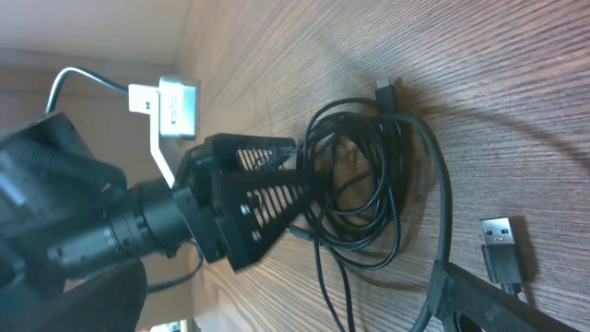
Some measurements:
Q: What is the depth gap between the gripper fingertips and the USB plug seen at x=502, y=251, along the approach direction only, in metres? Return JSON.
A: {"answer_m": 0.038}
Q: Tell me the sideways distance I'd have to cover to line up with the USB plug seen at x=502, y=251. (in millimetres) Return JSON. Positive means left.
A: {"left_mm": -98}
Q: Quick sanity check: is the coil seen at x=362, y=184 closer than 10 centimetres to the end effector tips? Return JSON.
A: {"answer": false}
